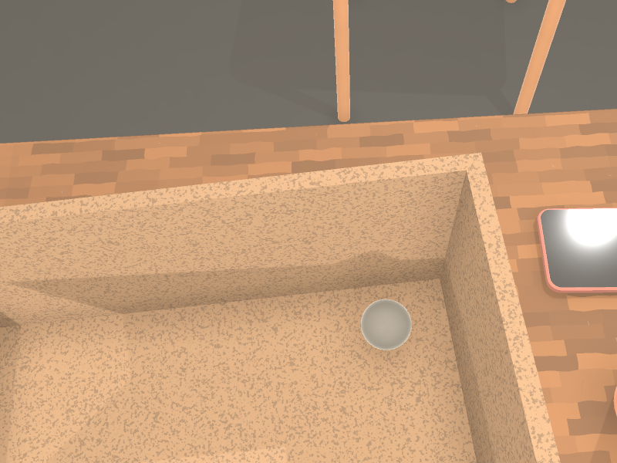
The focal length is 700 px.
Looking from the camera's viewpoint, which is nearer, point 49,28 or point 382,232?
point 382,232

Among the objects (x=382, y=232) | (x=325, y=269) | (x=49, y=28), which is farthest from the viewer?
(x=49, y=28)

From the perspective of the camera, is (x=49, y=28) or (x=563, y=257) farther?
(x=49, y=28)

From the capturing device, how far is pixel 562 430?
533 mm

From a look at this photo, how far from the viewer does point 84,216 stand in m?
0.454

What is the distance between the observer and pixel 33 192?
26.20 inches

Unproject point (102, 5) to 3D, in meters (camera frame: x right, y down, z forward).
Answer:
(-0.525, -0.576, 1.797)

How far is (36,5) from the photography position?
1.812 meters

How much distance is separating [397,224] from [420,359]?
126 millimetres

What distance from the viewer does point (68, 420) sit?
0.557 meters

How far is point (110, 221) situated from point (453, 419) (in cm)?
29.4

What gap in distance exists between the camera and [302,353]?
1.873 ft

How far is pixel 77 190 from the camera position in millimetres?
664

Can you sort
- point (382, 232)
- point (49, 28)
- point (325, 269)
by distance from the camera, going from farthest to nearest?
point (49, 28) > point (325, 269) > point (382, 232)

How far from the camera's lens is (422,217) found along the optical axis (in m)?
0.497

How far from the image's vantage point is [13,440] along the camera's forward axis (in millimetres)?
552

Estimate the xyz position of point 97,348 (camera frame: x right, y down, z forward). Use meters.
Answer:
(-0.175, 0.097, 0.584)

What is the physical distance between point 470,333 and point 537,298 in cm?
11.9

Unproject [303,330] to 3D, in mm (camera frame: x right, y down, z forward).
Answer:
(-4, 82, 580)

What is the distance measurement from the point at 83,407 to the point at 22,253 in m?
0.146

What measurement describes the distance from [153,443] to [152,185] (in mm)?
239
